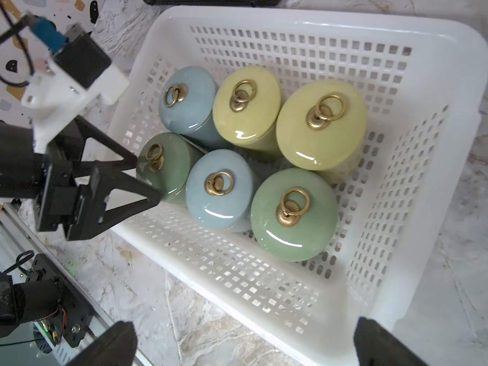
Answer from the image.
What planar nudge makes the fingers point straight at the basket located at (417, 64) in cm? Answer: right 14.4 centimeters / up 9.5 centimeters
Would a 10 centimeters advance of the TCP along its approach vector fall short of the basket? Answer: yep
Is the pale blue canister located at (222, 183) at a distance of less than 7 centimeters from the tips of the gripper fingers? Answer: nope
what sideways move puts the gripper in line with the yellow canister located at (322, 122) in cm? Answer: right 6.3 centimeters
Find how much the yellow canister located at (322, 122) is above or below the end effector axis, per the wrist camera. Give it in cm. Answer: up 5.3 centimeters
